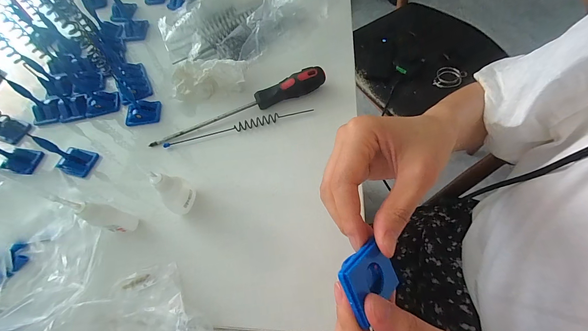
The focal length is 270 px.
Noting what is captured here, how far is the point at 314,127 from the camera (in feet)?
1.130

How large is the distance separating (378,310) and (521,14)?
174.4 cm

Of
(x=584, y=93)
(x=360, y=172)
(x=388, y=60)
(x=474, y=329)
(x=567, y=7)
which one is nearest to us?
(x=360, y=172)

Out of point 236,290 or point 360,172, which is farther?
point 236,290

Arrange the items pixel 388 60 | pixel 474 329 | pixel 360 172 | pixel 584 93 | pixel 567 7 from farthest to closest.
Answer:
pixel 567 7, pixel 388 60, pixel 474 329, pixel 584 93, pixel 360 172

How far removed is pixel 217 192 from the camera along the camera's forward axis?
31.2 centimetres

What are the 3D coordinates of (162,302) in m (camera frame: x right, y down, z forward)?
(-0.121, 0.126, 0.245)

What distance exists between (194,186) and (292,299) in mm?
165

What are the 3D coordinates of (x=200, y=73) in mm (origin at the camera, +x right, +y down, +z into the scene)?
(-124, -122, 352)

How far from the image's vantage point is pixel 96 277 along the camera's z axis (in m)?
0.268

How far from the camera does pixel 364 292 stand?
150 mm

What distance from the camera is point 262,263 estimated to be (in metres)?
0.274

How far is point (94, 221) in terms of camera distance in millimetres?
251

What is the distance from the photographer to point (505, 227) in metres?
0.257

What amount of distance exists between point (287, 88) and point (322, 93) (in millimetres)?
51

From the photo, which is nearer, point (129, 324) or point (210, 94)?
point (129, 324)

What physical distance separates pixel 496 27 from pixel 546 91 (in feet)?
4.777

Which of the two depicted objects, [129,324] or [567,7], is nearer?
[129,324]

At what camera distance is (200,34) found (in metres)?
0.413

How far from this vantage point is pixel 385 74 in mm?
781

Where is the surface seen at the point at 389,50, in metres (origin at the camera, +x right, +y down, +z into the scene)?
(0.291, -0.352, 0.812)

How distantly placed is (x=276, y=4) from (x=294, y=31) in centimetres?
4.7

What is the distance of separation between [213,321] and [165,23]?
1.350ft
